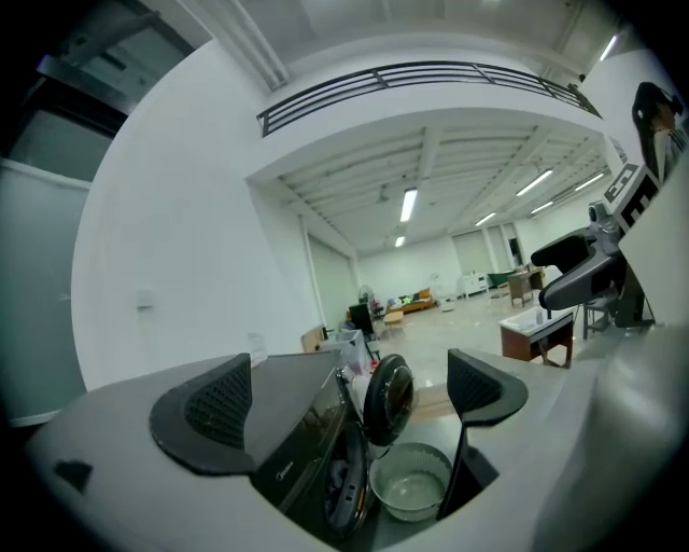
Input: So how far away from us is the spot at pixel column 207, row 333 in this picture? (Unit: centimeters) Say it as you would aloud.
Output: seventy-seven centimetres
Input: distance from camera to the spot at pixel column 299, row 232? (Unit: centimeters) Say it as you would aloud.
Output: two hundred thirty-eight centimetres
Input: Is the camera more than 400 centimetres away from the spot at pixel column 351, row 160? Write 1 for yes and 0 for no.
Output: 0
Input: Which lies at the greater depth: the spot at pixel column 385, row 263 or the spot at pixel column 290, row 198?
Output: the spot at pixel column 385, row 263
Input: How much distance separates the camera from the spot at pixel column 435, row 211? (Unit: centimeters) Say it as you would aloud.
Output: three hundred seventy-six centimetres
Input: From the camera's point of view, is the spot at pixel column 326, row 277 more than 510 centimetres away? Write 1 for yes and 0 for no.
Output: 0
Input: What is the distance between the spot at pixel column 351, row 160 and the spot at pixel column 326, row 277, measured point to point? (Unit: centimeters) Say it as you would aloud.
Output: two hundred twenty-six centimetres
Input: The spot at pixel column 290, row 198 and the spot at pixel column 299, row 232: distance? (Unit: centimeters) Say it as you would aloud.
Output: fifty-two centimetres
